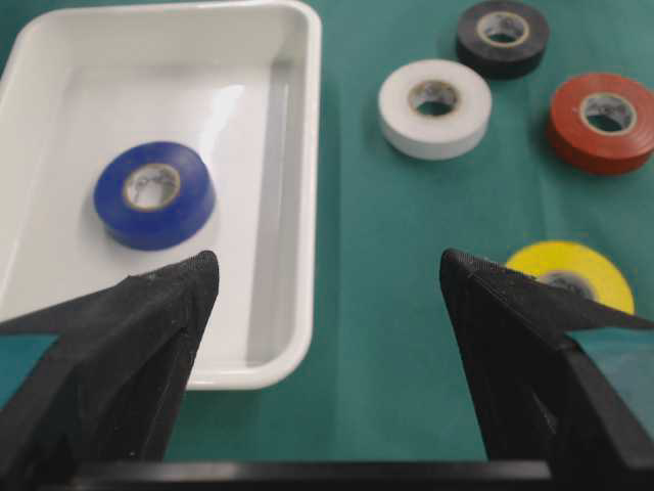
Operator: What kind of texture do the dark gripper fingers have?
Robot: They have a matte black surface with fine lines or ridges on it.
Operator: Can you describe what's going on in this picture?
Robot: A gripper with two black fingers is positioned above a green surface. Several rolls of tape in different colours are spread around, and one of them sits inside a white tray on the left.
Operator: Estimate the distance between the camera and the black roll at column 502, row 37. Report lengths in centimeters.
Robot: 49.1 centimeters.
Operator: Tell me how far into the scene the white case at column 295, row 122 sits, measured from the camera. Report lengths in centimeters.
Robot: 44.5 centimeters.
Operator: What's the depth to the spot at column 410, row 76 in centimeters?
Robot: 45.9 centimeters.
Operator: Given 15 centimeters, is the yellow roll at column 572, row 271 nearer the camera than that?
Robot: No.
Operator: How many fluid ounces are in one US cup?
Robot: 8 fluid ounces
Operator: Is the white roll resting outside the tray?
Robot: Yes, the white roll is on the green surface outside the tray.
